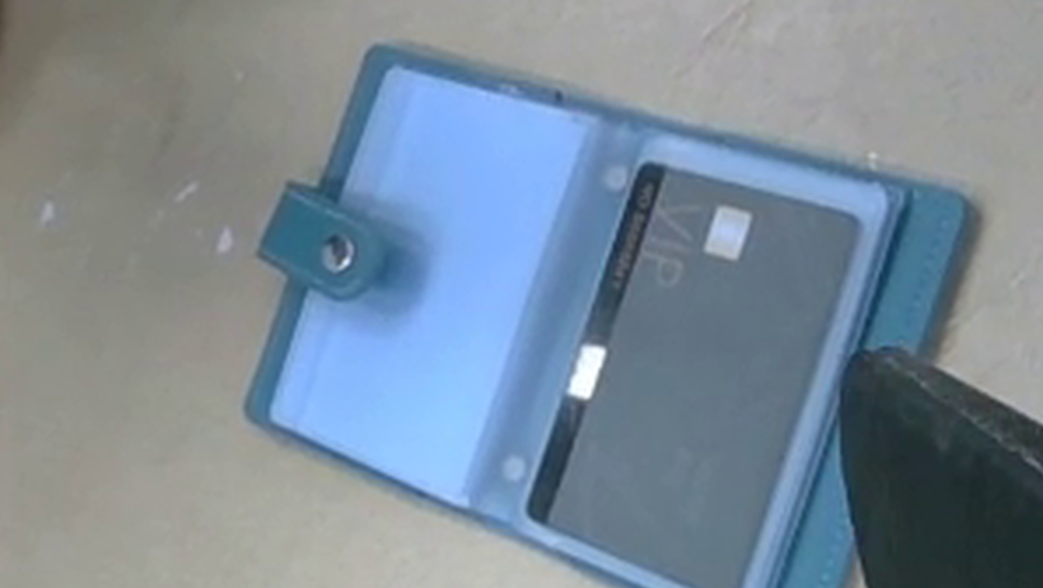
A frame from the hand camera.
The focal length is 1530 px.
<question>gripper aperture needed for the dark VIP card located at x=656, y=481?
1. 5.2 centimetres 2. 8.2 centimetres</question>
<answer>1.</answer>
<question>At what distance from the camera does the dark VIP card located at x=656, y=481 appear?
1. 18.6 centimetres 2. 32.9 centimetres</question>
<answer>2.</answer>
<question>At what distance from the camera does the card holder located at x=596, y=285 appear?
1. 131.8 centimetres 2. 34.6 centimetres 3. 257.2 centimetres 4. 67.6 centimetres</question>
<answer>2.</answer>
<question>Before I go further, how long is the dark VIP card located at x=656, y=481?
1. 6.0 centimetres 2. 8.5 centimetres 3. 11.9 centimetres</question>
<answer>2.</answer>
